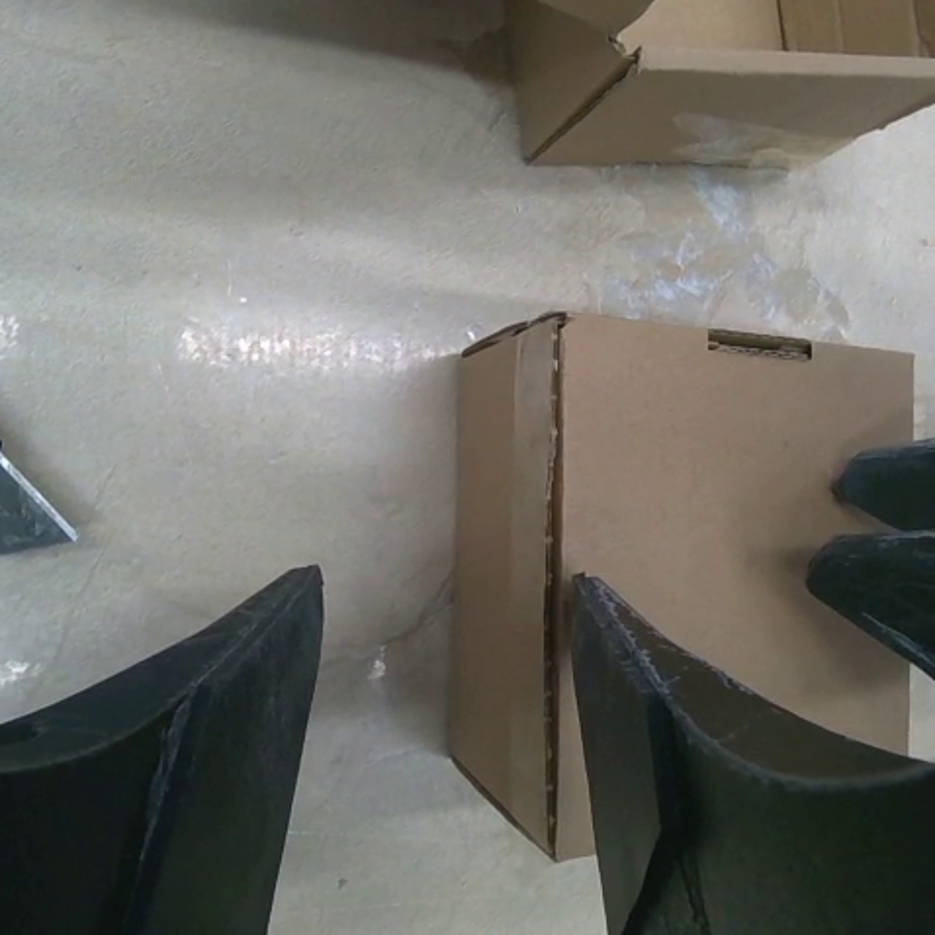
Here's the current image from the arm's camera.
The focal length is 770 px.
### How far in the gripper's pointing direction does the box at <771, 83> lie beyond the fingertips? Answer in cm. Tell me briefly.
The axial distance from the jaws to the box at <771, 83> is 10.7 centimeters.

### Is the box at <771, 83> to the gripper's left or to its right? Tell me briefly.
Relative to the gripper, the box at <771, 83> is on the right.

